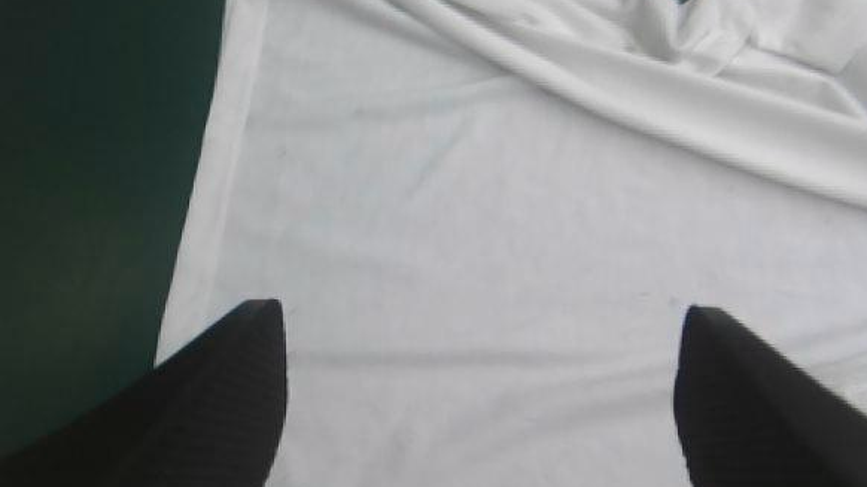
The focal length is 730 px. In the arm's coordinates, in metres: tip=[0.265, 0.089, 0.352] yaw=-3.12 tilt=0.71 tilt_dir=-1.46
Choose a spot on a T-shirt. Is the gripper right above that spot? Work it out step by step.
T-shirt: pixel (484, 173)
Going straight down, the gripper lands at: (512, 401)
Error right in the image ≈ -0.014 m
Error up in the image ≈ 0.121 m
Image right, in the arm's axes = (cos(yaw), sin(yaw)) = (cos(-3.12), sin(-3.12)) = (-1.000, -0.022)
Image up, in the arm's axes = (-sin(yaw), cos(yaw)) = (0.022, -1.000)
Move = error right × image right + error up × image up = -0.014 × (-1.000, -0.022) + 0.121 × (0.022, -1.000) = (0.017, -0.121) m
Target = tip + move = (0.265, 0.089) + (0.017, -0.121) = (0.282, -0.032) m
Distance to move = √(0.017² + (-0.121)²) = 0.122 m
Lined up (within 0.02 m)? 0.122 ≥ 0.02, so no
